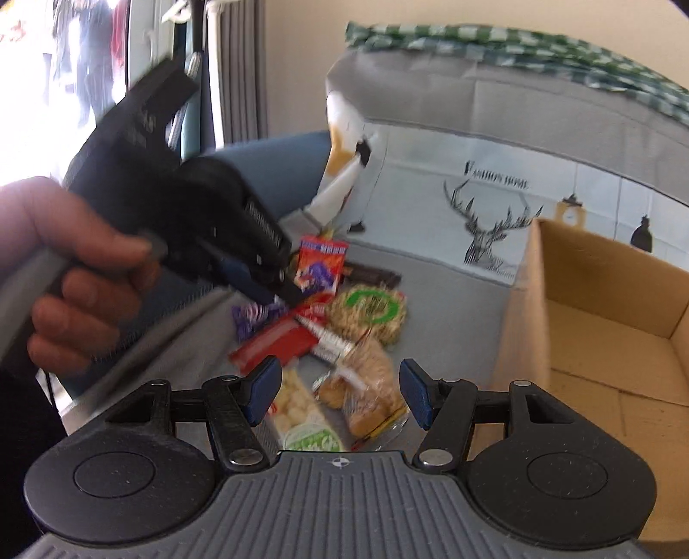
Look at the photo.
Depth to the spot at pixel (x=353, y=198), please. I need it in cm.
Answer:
60.3
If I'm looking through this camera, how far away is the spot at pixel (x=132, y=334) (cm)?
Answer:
26.5
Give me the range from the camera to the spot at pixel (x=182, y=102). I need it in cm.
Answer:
13.5
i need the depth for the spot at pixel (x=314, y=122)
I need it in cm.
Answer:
89.3
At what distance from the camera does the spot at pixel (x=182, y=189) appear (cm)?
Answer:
13.6
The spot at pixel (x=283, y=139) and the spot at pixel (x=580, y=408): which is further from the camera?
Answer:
spot at pixel (x=283, y=139)
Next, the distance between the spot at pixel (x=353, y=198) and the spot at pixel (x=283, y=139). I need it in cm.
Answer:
17.5
